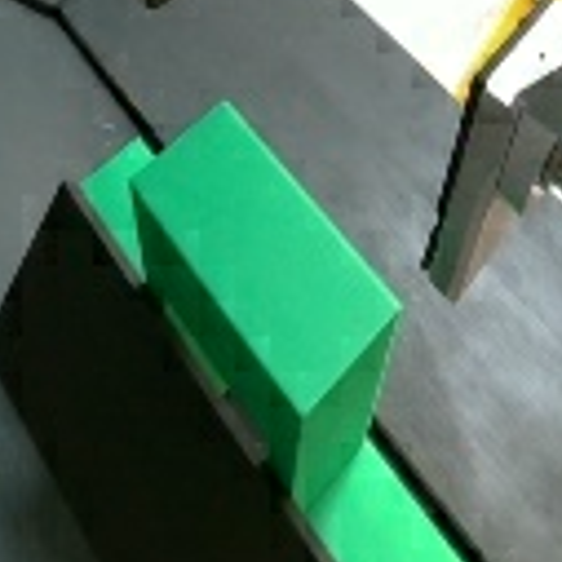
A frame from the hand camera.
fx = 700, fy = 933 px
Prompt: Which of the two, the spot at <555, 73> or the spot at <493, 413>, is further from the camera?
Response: The spot at <493, 413> is farther.

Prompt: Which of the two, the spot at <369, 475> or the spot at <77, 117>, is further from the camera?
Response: The spot at <77, 117> is farther.

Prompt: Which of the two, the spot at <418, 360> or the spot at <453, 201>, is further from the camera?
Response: The spot at <418, 360> is farther.

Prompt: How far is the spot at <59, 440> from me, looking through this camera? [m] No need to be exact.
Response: Close to 0.20 m.

